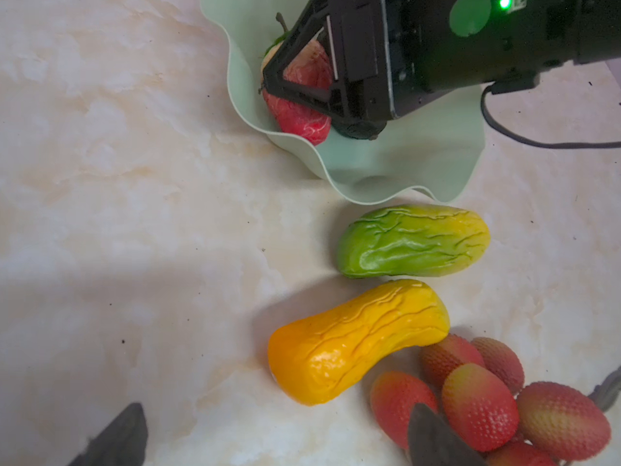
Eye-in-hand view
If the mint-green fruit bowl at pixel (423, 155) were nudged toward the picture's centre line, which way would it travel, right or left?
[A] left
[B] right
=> [A]
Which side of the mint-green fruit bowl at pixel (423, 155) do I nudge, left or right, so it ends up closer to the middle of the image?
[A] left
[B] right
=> [B]
